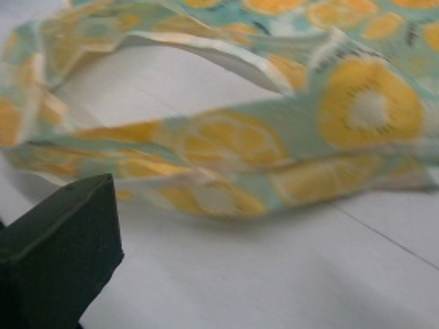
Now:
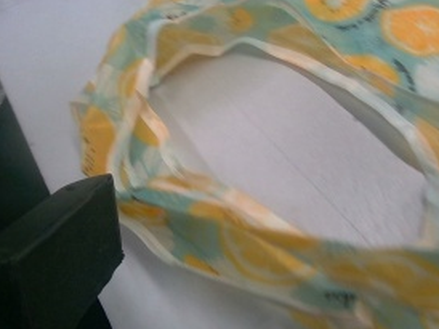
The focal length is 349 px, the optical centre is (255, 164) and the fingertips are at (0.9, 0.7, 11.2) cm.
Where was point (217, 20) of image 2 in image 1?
[108, 25]
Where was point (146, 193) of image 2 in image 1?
[46, 143]
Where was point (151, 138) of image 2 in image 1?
[55, 118]
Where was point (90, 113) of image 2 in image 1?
out of view
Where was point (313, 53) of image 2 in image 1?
[188, 31]
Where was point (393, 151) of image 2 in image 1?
[256, 84]
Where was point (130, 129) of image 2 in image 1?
[35, 113]
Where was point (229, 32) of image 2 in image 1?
[119, 32]
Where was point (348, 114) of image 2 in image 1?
[220, 68]
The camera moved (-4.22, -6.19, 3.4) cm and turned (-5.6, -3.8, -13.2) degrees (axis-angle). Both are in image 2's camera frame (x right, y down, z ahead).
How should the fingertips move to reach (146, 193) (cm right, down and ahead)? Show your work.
In image 1: (46, 143)
Lens distortion: small
With the camera's turn undone = (46, 143) rotated by (5.6, 3.8, 13.2) degrees = (87, 66)
Disparity in y = 66 - 193 = -127 px
Pixels from centre = 66 - 164 = -98 px
Depth = (focal length × move down - pixels from centre × move ahead) / disparity = (349 × (-6.19) - (-98) × 3.4) / (-127) = (-2160.31 - (-333.2)) / (-127) = -1827.11 / (-127) = 14.4 cm
Right of the camera = (x - centre x) × depth / focal length = (146 - 255) × 14.4 / 349 = -4.5 cm
Down from the camera = (y - centre y) × depth / focal length = (193 - 164) × 14.4 / 349 = 1.2 cm
From the fingertips = (right, down, depth) - fingertips = (-4.5, 1.2, 14.4) - (0.9, 0.7, 11.2) = (-5.4, 0.5, 3.2) cm
Between the fingers? no
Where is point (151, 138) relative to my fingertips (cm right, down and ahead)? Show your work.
In image 1: (55, 118)
Lens distortion: small
With the camera's turn undone = (55, 118) rotated by (5.6, 3.8, 13.2) degrees = (99, 43)
Disparity in y = 43 - 138 = -95 px
Pixels from centre = 43 - 164 = -121 px
Depth = (focal length × move down - pixels from centre × move ahead) / disparity = (349 × (-6.19) - (-121) × 3.4) / (-95) = (-2160.31 - (-411.4)) / (-95) = -1748.91 / (-95) = 18.4 cm
Right of the camera = (x - centre x) × depth / focal length = (151 - 255) × 18.4 / 349 = -5.5 cm
Down from the camera = (y - centre y) × depth / focal length = (138 - 164) × 18.4 / 349 = -1.4 cm
From the fingertips = (right, down, depth) - fingertips = (-5.5, -1.4, 18.4) - (0.9, 0.7, 11.2) = (-6.4, -2.1, 7.2) cm
Between the fingers? no
